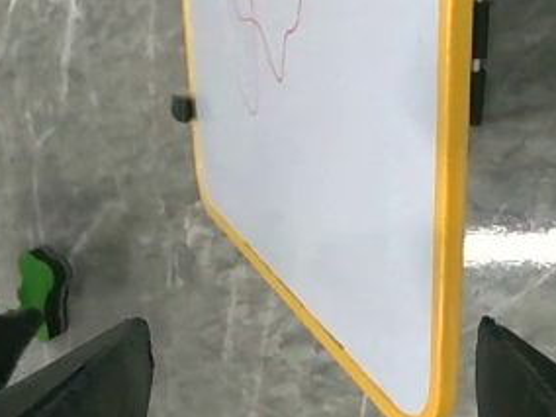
(1) Where along the depth axis is point (378, 28), counting from the camera in metres? A rough figure will do. Answer in JSON.
Solution: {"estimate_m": 0.20}
(2) Where along the depth axis is point (44, 372), counting from the camera in metres? A rough figure will do. Answer in JSON.
Solution: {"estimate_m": 0.11}
(3) Where along the depth axis is point (466, 104), counting from the camera in metres? A rough figure will do. Answer in JSON.
Solution: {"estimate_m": 0.17}
(4) Where along the depth axis is point (118, 110), counting from the camera in metres? A rough figure will do. Answer in JSON.
Solution: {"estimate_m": 0.51}
(5) Where along the depth axis is point (443, 40), counting from the camera in metres? A rough figure will do. Answer in JSON.
Solution: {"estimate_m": 0.17}
